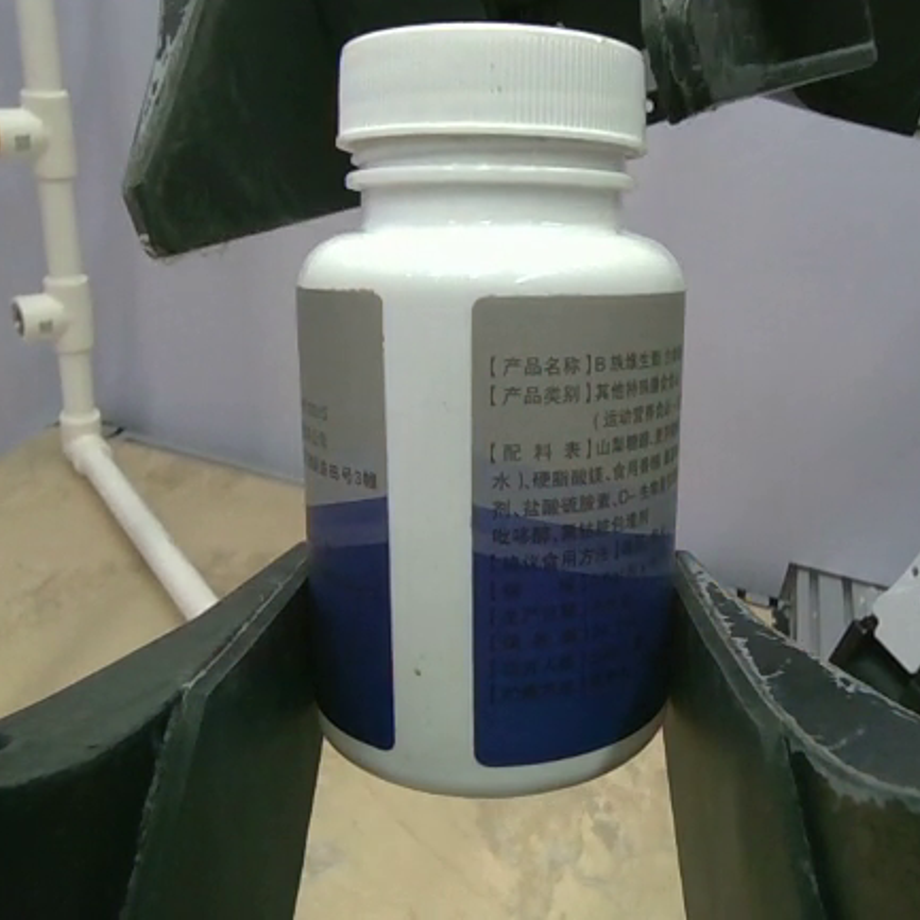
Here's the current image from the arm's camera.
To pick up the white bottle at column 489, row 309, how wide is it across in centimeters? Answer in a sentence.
The estimated width of the white bottle at column 489, row 309 is 4.6 cm.

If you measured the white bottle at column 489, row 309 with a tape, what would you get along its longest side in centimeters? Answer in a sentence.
The object referred to as the white bottle at column 489, row 309 is roughly 8.8 cm long.

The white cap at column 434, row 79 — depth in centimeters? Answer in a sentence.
The camera's distance to the white cap at column 434, row 79 comes out to 9.8 cm.

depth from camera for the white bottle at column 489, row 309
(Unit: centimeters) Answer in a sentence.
Relative to the camera, the white bottle at column 489, row 309 sits at a depth of 9.9 cm.

